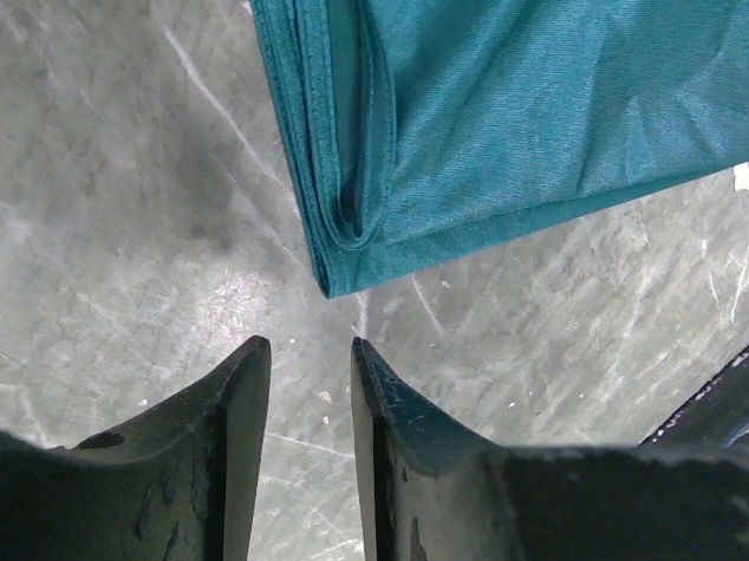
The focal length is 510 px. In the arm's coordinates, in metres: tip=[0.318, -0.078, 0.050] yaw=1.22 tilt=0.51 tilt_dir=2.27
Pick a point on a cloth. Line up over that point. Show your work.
Cloth: pixel (486, 117)
Going straight down, the gripper lands at: (282, 287)
Error right in the image ≈ 0.071 m
Error up in the image ≈ 0.058 m
Image right, in the arm's axes = (cos(yaw), sin(yaw)) = (cos(1.22), sin(1.22)) = (0.344, 0.939)
Image up, in the arm's axes = (-sin(yaw), cos(yaw)) = (-0.939, 0.344)
Move = error right × image right + error up × image up = 0.071 × (0.344, 0.939) + 0.058 × (-0.939, 0.344) = (-0.030, 0.087) m
New position = tip + move = (0.318, -0.078) + (-0.030, 0.087) = (0.288, 0.009) m
Distance to move = √((-0.030)² + 0.087²) = 0.092 m
Lined up already (within 0.02 m)? 0.092 ≥ 0.02, so no
